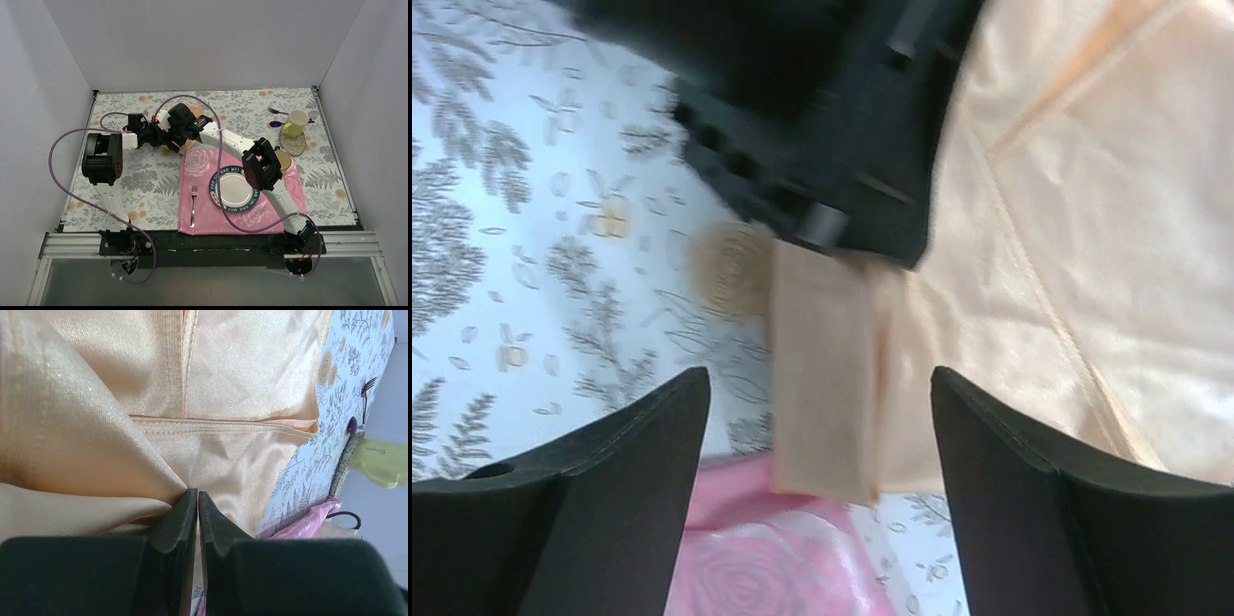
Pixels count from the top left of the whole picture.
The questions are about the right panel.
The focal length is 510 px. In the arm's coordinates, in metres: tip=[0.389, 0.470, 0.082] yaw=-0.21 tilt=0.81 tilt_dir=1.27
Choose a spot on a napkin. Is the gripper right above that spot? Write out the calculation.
Napkin: pixel (1053, 246)
Spot straight below the gripper: (808, 352)
Gap right in the image ≈ 0.105 m
Gap up in the image ≈ 0.044 m
Image right, in the arm's axes = (cos(yaw), sin(yaw)) = (cos(-0.21), sin(-0.21)) = (0.978, -0.208)
Image up, in the arm's axes = (-sin(yaw), cos(yaw)) = (0.208, 0.978)
Move = gap right * image right + gap up * image up = 0.105 * (0.978, -0.208) + 0.044 * (0.208, 0.978) = (0.112, 0.021) m
Goal = tip + move = (0.389, 0.470) + (0.112, 0.021) = (0.501, 0.491) m
Length of the move = sqrt(0.112^2 + 0.021^2) = 0.114 m
Lined up (within 0.02 m)? 0.114 >= 0.02, so no
